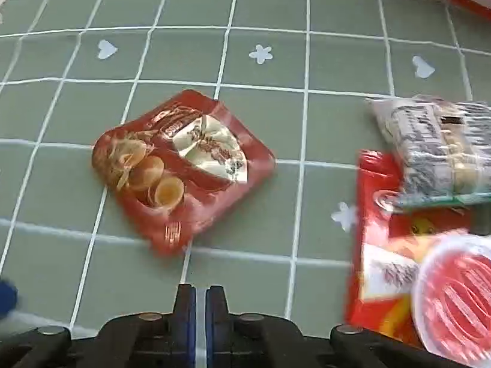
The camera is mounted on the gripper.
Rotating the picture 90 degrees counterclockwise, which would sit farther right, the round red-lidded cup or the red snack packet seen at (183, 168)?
The round red-lidded cup.
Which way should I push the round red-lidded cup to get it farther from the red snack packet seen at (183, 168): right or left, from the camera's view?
Right.
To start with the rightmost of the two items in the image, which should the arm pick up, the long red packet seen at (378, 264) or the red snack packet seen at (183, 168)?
The long red packet.
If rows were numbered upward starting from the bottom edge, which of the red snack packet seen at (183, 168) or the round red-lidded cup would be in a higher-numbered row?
The red snack packet.
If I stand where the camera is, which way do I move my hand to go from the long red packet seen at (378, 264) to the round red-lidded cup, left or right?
Right.
